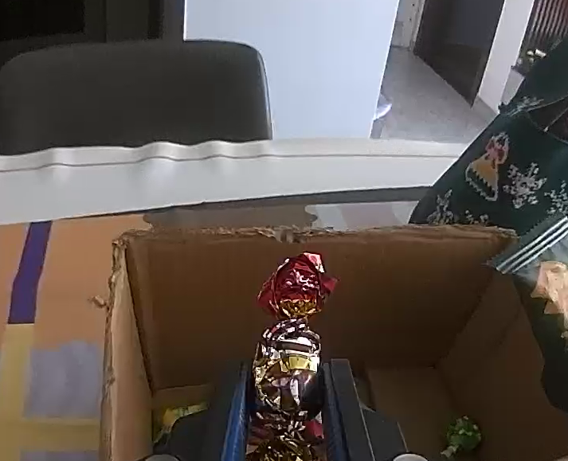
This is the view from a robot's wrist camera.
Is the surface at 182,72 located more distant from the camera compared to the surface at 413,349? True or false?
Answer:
True
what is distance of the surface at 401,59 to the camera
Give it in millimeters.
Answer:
3266 millimetres
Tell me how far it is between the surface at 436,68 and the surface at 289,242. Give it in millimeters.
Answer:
3407 millimetres
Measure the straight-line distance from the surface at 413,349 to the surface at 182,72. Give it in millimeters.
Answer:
455 millimetres
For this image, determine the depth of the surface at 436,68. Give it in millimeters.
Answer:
3260 millimetres
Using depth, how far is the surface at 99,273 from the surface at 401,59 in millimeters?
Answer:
3270 millimetres
